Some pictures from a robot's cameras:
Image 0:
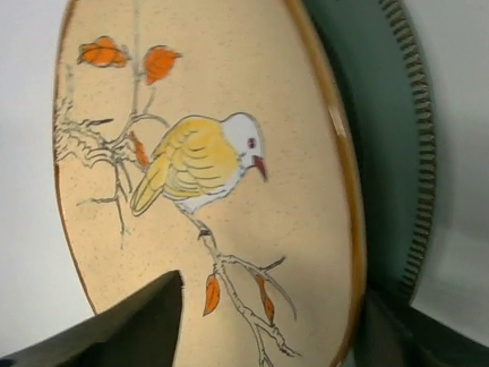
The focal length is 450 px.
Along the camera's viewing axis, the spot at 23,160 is 13.6 in out.
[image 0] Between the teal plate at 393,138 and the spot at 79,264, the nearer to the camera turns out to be the teal plate at 393,138.
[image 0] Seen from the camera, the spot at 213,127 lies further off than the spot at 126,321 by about 3.4 in.
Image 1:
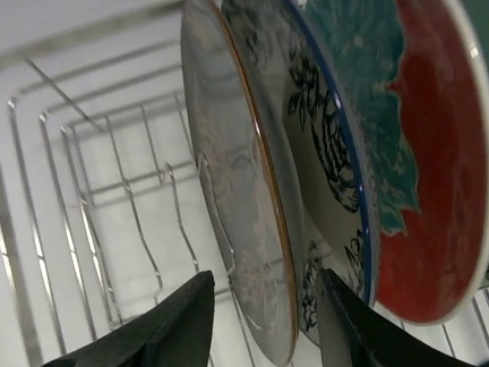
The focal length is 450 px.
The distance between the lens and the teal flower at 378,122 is 10.7 in.
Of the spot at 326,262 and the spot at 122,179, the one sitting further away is the spot at 122,179.
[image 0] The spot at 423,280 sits 5.5 in from the camera.
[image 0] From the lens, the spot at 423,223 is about 5.0 in away.
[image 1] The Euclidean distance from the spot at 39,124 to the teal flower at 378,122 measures 12.2 in.
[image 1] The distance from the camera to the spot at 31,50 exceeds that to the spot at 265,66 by 2.3 in.
